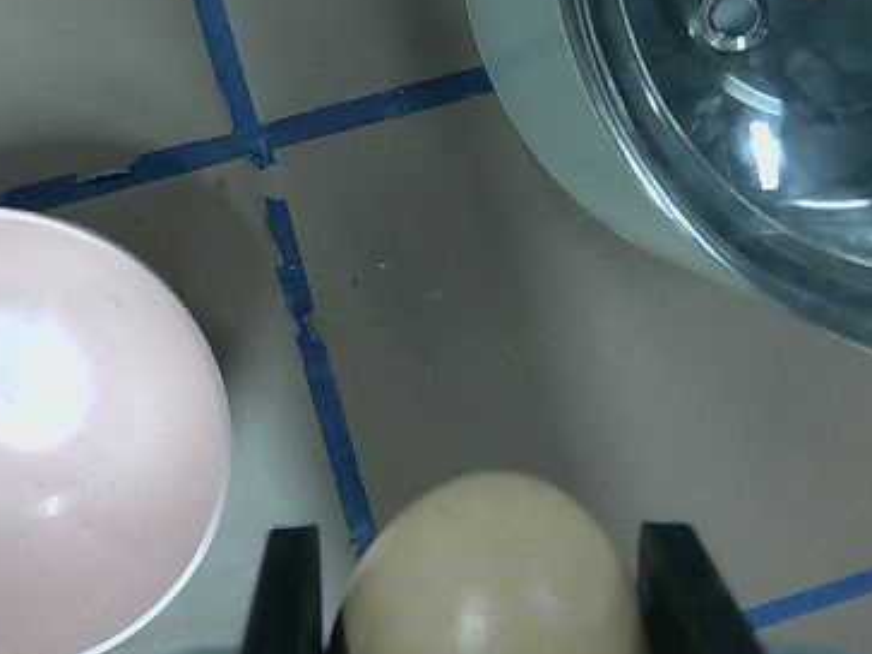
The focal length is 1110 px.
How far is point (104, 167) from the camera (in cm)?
39.1
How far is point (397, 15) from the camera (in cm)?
39.4
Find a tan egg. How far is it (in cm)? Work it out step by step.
Pixel: (488, 647)
Endpoints: (339, 621), (637, 621)
Apparent size = 637 - 339 = 298 px
Actual size: about 3.9 cm
Depth = focal length * actual size / apparent size = 1110 * 3.9 / 298 = 14.5 cm
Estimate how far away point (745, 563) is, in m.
0.442
